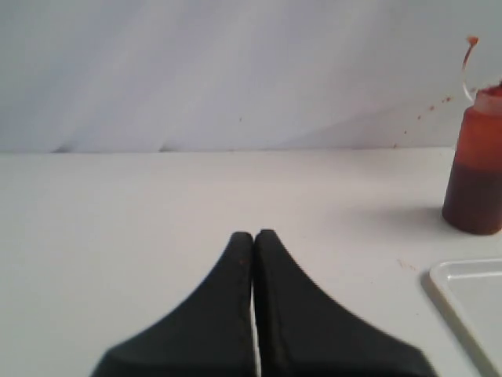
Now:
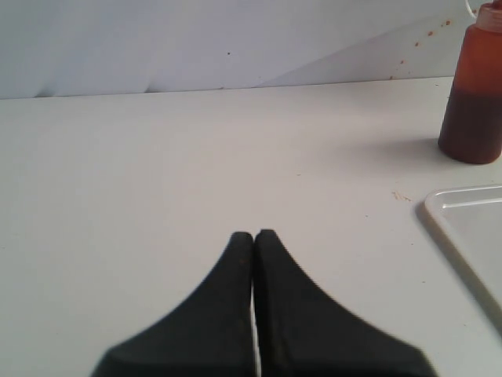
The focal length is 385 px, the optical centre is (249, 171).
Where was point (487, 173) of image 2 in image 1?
[490, 245]
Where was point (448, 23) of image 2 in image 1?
[448, 99]
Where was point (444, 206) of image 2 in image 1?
[449, 277]
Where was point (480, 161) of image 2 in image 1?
[483, 232]
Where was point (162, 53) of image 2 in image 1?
[180, 115]
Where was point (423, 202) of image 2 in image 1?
[428, 272]
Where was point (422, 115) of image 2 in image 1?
[425, 184]
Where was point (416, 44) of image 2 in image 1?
[419, 117]
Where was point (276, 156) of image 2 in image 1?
[284, 218]
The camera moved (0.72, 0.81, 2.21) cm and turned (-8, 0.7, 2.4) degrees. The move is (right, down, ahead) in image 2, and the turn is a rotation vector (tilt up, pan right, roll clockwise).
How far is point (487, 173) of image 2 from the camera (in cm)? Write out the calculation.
Same point in image 1: (490, 245)
Lens distortion: small
Corrected for the turn = (490, 245) rotated by (8, -0.7, -2.4) degrees = (482, 180)
Disparity in y = 180 - 173 = 7 px, too small to triangulate
Depth by eye ≈ 44.0 cm
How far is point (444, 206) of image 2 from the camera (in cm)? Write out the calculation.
Same point in image 1: (449, 277)
Lens distortion: small
Corrected for the turn = (449, 277) rotated by (8, -0.7, -2.4) degrees = (441, 213)
Disparity in y = 213 - 206 = 7 px, too small to triangulate
Depth by eye ≈ 39.5 cm
